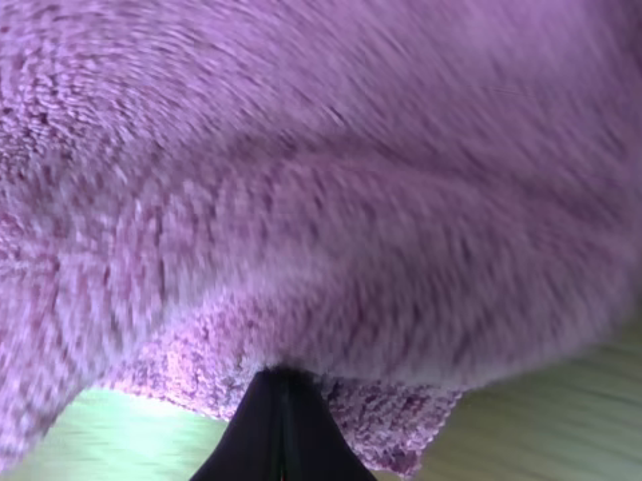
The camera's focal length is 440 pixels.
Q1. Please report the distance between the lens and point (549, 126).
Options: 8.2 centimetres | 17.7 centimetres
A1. 8.2 centimetres

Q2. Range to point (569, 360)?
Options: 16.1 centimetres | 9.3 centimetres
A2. 9.3 centimetres

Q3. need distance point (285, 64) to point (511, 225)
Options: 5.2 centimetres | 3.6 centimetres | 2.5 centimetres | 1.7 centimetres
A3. 5.2 centimetres

